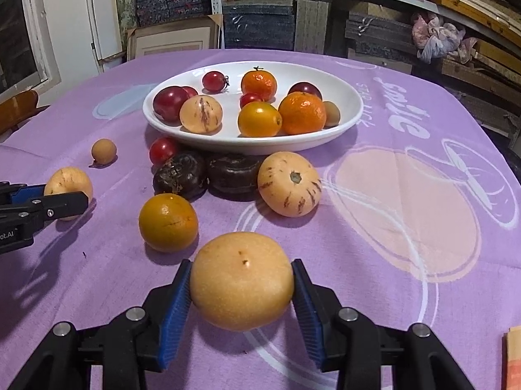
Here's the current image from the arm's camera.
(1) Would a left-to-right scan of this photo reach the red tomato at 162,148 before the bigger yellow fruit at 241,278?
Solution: Yes
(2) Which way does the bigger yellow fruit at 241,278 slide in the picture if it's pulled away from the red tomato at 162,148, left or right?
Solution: Right
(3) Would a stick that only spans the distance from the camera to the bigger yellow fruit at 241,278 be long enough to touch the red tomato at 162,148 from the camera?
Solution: No
